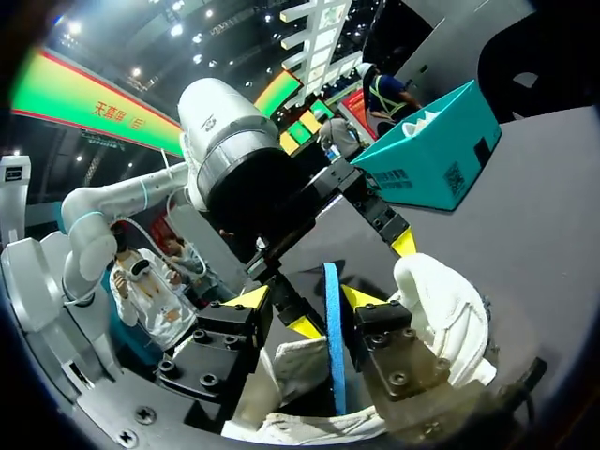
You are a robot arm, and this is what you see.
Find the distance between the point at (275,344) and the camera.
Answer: It's roughly 31.2 cm from the lens.
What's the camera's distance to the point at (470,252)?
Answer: Looks like 17.8 cm.
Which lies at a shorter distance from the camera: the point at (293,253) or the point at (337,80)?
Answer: Closer: the point at (293,253)
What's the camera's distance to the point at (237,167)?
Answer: 10.3 cm.
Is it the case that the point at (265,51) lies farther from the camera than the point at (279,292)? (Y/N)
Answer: Y
